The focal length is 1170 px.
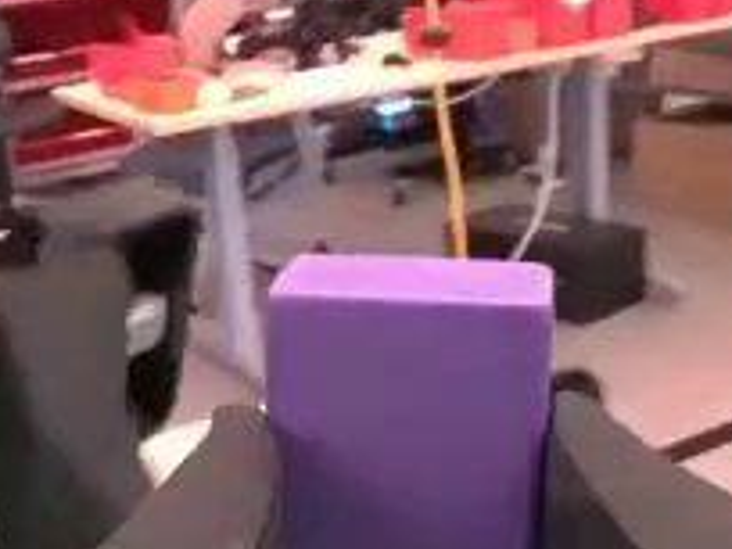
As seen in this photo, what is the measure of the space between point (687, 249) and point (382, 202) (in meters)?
1.009

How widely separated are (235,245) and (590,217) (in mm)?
1028

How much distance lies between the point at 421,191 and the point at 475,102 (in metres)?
0.476

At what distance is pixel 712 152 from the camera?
145.33 inches

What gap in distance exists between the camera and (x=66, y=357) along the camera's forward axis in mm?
187

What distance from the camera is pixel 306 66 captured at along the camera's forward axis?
272.2 cm

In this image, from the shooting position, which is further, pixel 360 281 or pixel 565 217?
pixel 565 217

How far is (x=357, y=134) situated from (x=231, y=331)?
1.549 m

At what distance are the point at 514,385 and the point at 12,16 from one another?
416.4 centimetres

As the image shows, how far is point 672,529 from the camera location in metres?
0.081

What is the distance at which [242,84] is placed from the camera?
2.603 m

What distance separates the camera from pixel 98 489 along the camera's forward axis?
0.579 ft

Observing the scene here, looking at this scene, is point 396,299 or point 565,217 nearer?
point 396,299

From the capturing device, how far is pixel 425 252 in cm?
350.6

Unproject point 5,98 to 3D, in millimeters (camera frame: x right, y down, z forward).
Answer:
(-1250, -608, 3916)

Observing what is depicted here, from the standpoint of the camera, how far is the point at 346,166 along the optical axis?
442.7 cm

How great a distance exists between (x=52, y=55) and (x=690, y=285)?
227.0cm

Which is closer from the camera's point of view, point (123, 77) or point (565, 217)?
point (123, 77)

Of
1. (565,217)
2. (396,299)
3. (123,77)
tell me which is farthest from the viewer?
(565,217)

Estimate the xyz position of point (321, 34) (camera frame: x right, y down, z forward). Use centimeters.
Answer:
(-11.1, -57.1, 274.8)

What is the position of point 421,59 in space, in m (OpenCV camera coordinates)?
(0.126, -0.511, 2.764)

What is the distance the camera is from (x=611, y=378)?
2815 mm

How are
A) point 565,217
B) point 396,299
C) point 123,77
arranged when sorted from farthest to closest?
point 565,217
point 123,77
point 396,299
